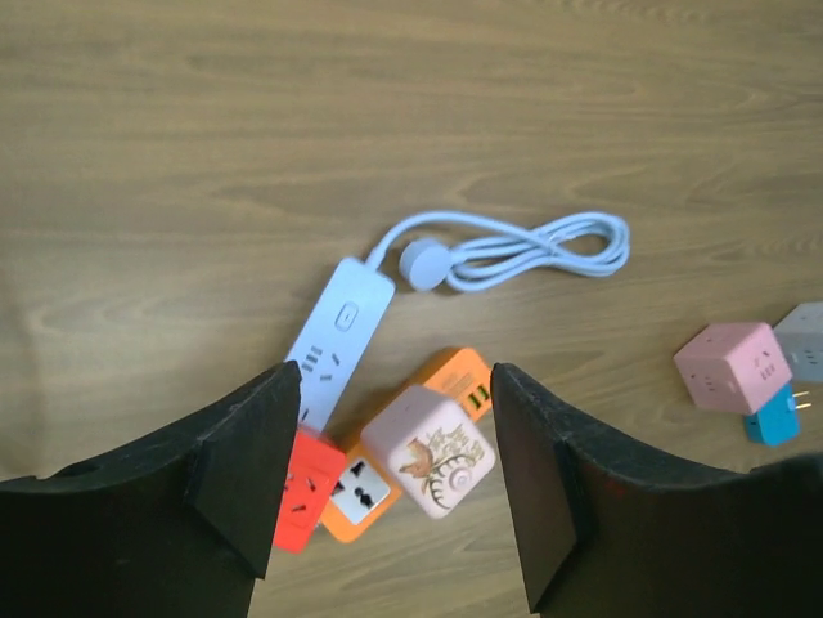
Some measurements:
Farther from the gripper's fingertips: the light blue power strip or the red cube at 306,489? The light blue power strip
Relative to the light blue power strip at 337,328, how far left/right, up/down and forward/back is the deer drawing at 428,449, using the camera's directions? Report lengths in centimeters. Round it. Right: 6 centimetres, down: 7 centimetres and back: 5 centimetres
